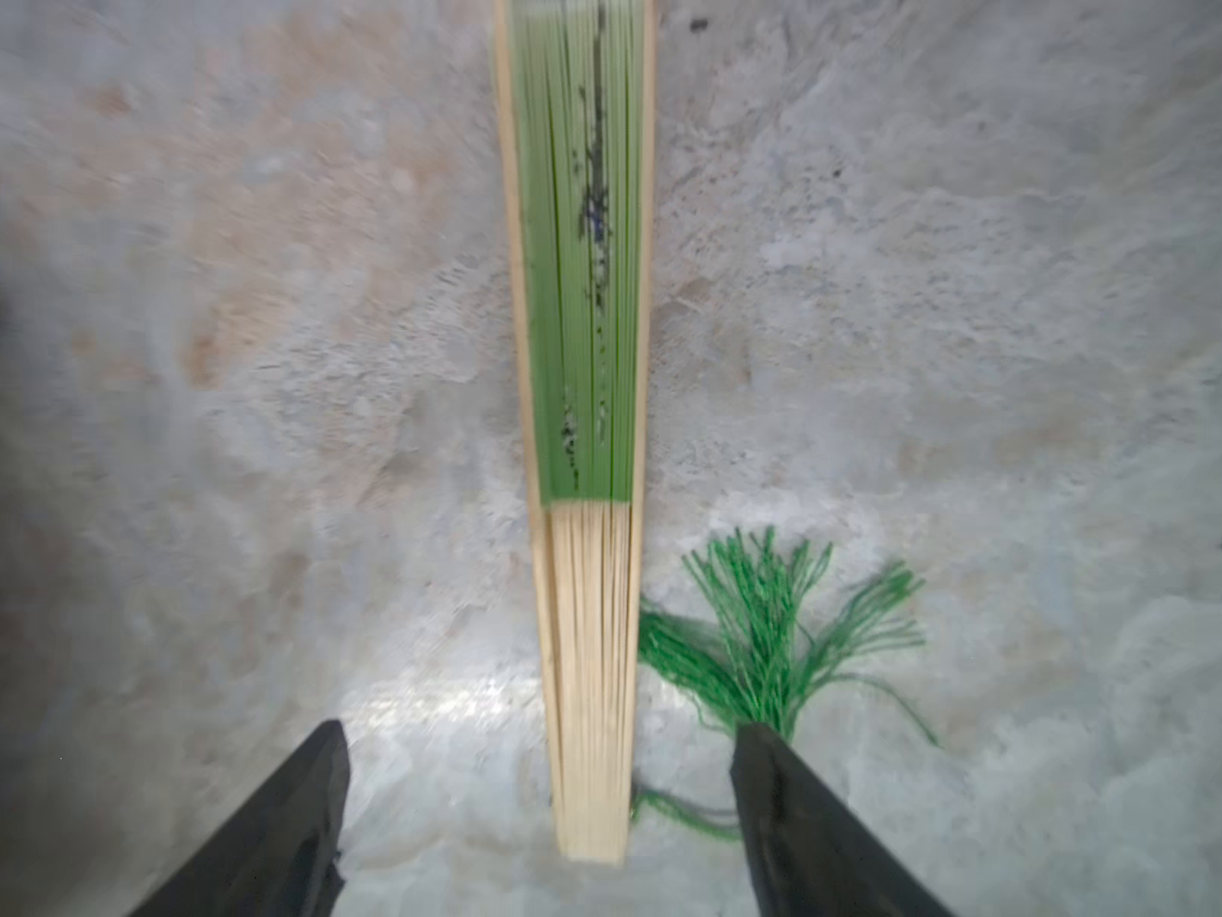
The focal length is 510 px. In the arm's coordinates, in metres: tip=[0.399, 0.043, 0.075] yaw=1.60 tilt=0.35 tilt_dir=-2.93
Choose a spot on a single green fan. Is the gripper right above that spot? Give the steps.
Single green fan: pixel (583, 316)
Spot straight below the gripper: (573, 644)
Offset right in the picture ≈ 0.001 m
Offset up in the picture ≈ 0.077 m
Picture right, in the arm's axes = (cos(yaw), sin(yaw)) = (cos(1.60), sin(1.60)) = (-0.029, 1.000)
Picture up, in the arm's axes = (-sin(yaw), cos(yaw)) = (-1.000, -0.029)
Move = offset right · picture right + offset up · picture up = 0.001 · (-0.029, 1.000) + 0.077 · (-1.000, -0.029) = (-0.077, -0.001) m
New position = tip + move = (0.399, 0.043) + (-0.077, -0.001) = (0.322, 0.042) m
Length of the move = √((-0.077)² + (-0.001)²) = 0.077 m
Lined up (within 0.02 m)? 0.077 ≥ 0.02, so no
